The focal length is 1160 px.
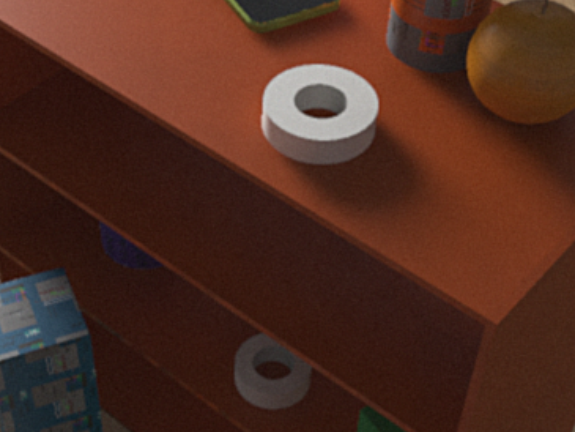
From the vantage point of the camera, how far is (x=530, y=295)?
625 millimetres

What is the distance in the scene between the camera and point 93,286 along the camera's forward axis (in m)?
0.946

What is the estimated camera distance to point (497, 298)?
613mm

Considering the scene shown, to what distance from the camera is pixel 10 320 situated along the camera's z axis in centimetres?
82.8

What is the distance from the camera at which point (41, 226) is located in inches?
38.98

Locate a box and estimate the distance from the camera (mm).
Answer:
(43, 387), 842 mm

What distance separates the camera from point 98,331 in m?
1.078

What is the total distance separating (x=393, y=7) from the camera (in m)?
0.735

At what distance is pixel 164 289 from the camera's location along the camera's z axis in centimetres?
94.7
